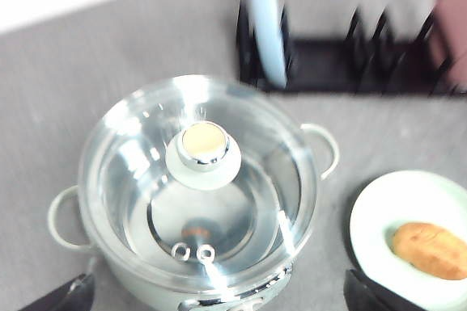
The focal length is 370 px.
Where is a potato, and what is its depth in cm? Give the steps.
Location: (426, 245)
Opposite edges: (424, 271), (445, 229)
Size in the image = sqrt((445 - 424)**2 + (271 - 229)**2) = 47 px
True size ~ 5.8 cm
Depth = focal length * true size / size in the image = 370 * 5.8 / 47 = 45.7 cm
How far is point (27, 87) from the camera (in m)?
0.594
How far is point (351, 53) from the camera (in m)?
0.630
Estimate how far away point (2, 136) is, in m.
0.552
